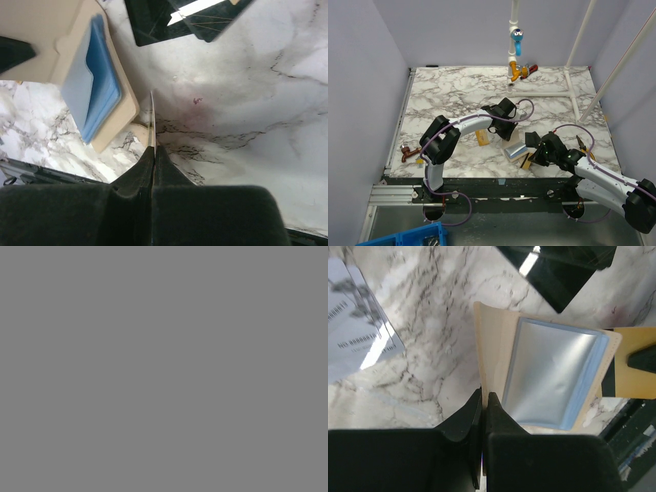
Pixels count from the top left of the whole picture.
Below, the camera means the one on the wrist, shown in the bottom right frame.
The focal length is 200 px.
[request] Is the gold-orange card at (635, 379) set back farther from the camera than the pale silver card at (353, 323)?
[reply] yes
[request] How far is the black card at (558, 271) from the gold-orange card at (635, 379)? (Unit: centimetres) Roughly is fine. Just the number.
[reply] 12
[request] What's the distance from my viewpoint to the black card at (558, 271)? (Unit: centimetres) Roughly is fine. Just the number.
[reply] 16
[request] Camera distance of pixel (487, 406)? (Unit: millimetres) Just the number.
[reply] 111
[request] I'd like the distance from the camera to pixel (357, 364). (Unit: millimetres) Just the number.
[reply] 144
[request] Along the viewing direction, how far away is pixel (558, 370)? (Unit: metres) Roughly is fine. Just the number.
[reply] 0.17
